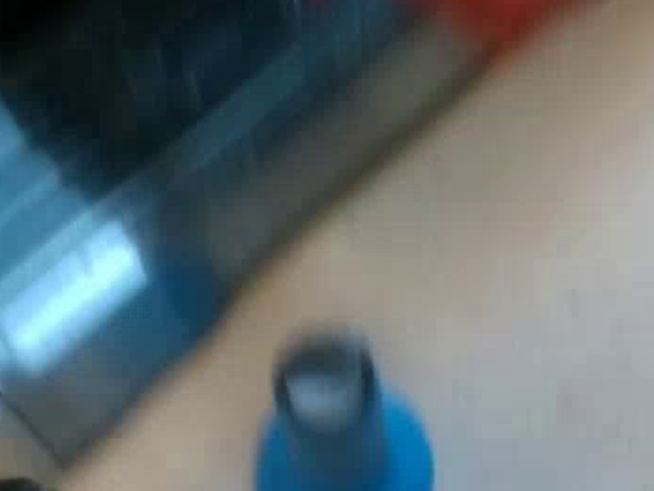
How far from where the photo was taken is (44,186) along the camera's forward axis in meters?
0.302

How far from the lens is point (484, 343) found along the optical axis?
0.332 metres

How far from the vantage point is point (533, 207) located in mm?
352

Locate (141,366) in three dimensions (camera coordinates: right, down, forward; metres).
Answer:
(-0.051, 0.033, 0.313)

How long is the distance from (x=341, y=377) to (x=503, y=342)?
0.088 metres

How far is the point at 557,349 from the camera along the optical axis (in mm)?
329

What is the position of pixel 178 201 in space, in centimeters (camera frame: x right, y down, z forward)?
(-3.9, -1.2, 30.1)

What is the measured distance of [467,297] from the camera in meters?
0.339

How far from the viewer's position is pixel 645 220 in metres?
0.347

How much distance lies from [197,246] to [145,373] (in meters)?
0.040

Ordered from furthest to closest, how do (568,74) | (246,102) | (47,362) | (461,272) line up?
(568,74) → (461,272) → (246,102) → (47,362)

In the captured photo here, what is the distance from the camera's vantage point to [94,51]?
0.322m

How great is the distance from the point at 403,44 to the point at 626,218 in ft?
0.291

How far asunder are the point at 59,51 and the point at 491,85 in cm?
13.9

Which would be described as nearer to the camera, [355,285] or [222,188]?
[222,188]

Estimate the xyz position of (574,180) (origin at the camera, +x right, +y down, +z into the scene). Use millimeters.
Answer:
(77, -20, 355)

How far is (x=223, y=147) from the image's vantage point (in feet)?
1.008

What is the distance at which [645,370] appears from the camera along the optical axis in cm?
32.4

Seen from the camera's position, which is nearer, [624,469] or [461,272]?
[624,469]

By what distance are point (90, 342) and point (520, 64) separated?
0.173 metres

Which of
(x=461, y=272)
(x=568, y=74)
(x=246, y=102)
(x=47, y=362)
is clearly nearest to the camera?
(x=47, y=362)

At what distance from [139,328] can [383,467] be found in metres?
0.074

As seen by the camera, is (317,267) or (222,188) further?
(317,267)
